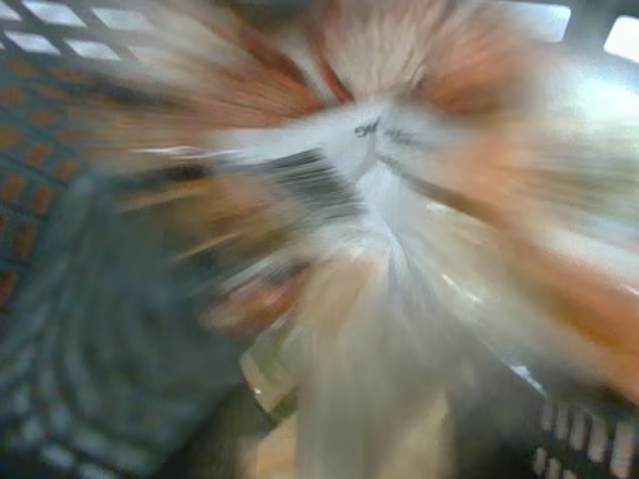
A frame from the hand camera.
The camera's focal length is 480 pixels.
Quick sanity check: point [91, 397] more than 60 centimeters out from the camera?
No.
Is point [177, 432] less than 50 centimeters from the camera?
Yes.
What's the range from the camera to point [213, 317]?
Close to 32.1 centimeters.
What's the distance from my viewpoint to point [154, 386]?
Maybe 32.3 centimeters.
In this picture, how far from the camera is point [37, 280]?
Maybe 34.3 centimeters.
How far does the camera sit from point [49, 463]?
Somewhere near 32.6 centimeters.
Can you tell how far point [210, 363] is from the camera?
It's about 31.6 centimeters away.
